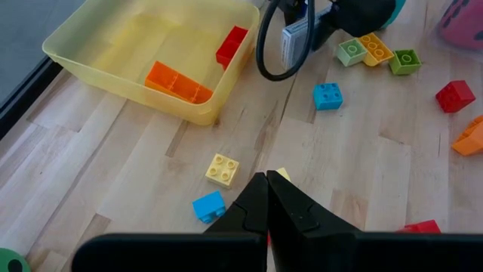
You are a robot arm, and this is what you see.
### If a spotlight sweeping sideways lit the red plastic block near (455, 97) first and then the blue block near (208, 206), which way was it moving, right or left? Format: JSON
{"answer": "left"}

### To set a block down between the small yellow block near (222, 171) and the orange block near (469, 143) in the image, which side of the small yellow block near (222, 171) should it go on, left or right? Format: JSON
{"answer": "right"}

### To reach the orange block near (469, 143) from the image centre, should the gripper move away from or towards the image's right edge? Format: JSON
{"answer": "towards"}

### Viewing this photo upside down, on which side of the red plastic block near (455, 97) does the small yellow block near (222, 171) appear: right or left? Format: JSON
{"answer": "right"}

